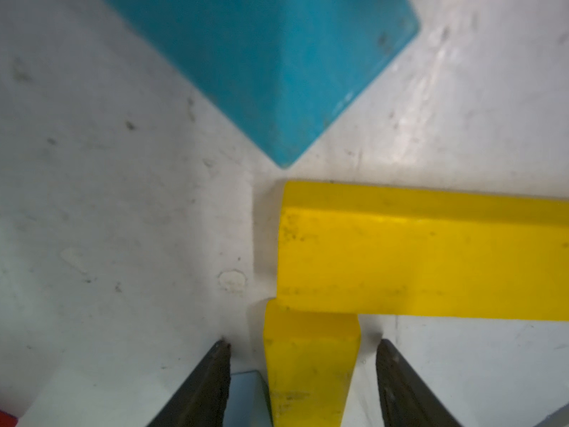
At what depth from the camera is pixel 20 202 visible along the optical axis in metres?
0.063

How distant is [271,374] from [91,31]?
92mm

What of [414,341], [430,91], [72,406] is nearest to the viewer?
[430,91]

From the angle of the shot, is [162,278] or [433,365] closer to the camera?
[162,278]

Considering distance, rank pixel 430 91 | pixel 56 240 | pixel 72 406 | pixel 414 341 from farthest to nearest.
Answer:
pixel 72 406
pixel 414 341
pixel 56 240
pixel 430 91

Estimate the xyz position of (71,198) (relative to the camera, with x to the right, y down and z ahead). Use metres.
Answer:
(-0.052, -0.003, 0.062)

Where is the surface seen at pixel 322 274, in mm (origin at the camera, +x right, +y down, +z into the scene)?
(9, 13, 54)

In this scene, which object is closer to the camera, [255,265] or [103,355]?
[255,265]

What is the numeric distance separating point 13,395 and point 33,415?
2.0 cm

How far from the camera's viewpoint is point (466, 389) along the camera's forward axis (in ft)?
0.370

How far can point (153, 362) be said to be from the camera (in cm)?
10.1

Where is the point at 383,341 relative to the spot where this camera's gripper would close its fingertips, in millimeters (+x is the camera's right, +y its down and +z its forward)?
(30, -7, -10)

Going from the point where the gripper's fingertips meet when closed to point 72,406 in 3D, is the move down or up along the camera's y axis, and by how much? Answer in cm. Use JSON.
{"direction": "down", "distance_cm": 3.7}

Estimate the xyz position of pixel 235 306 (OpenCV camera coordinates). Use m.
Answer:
(-0.016, 0.030, 0.083)

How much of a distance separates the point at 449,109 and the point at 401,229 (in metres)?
0.025

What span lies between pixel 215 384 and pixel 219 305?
0.022 meters

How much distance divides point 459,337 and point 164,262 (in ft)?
0.363

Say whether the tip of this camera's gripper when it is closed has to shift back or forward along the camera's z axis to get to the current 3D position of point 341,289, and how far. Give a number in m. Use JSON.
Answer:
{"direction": "back", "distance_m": 0.039}

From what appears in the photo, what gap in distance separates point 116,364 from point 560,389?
212 millimetres

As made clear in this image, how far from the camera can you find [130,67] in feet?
0.155

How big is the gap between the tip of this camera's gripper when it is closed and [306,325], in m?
0.031

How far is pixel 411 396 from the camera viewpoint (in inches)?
2.47

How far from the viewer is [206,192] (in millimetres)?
60

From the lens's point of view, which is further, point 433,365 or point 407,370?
point 433,365

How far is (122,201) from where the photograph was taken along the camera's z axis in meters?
0.062

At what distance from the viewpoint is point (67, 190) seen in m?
0.061

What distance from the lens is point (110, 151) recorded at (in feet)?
0.183
